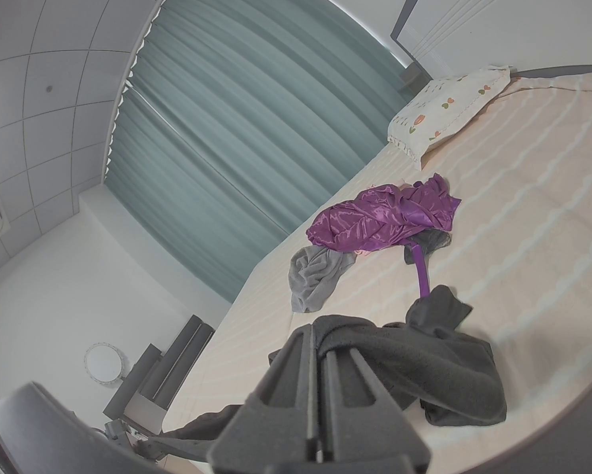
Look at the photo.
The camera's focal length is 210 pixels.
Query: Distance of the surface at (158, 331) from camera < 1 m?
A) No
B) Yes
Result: A
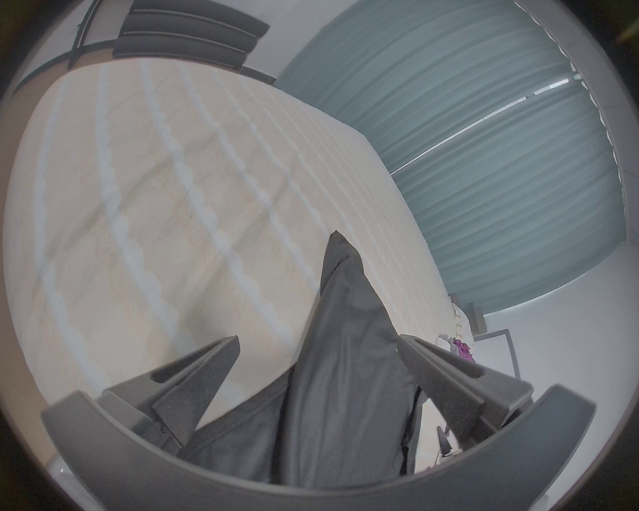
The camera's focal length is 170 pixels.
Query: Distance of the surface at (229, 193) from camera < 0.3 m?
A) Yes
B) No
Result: A
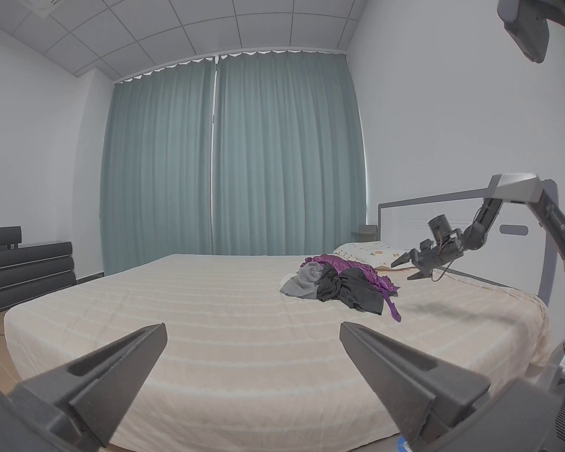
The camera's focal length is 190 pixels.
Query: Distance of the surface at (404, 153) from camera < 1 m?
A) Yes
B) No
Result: B
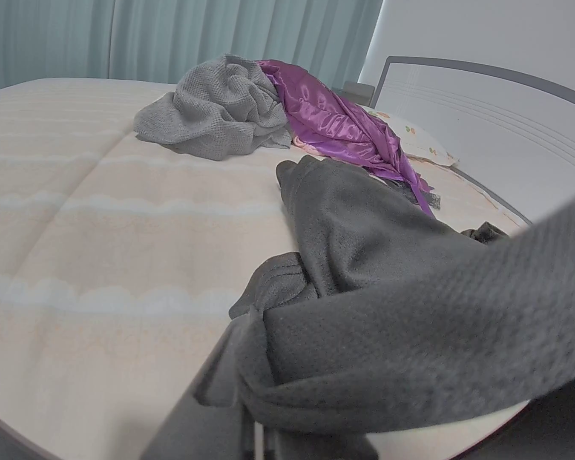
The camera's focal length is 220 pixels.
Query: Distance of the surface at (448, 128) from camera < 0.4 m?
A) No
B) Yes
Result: A
